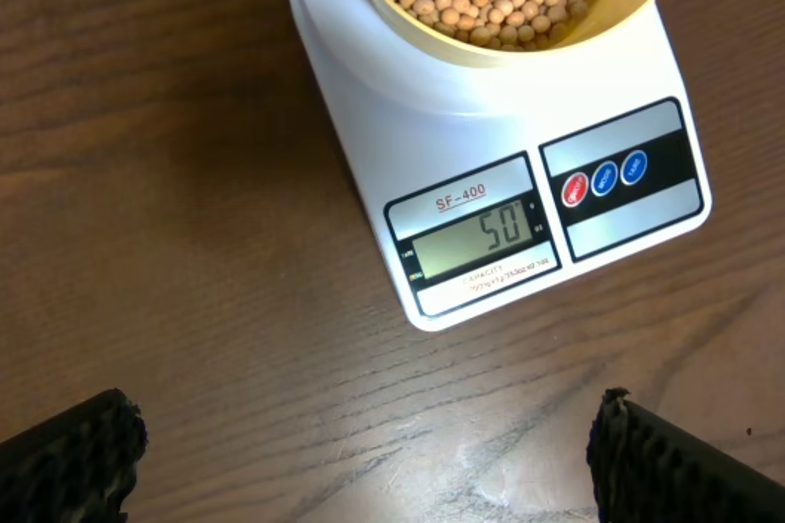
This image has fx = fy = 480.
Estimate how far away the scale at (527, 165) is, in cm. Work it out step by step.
Physical size ≈ 15.1 cm
Opposite edges: (350, 165), (670, 45)
Size in pixels = √((670 - 350)² + (165 - 45)²) = 342 px
Distance = focal length × physical size / size in pixels = 480 × 15.1 / 342 = 21.2 cm
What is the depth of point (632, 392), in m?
0.238
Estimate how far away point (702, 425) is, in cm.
24.0
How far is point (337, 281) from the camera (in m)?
0.229
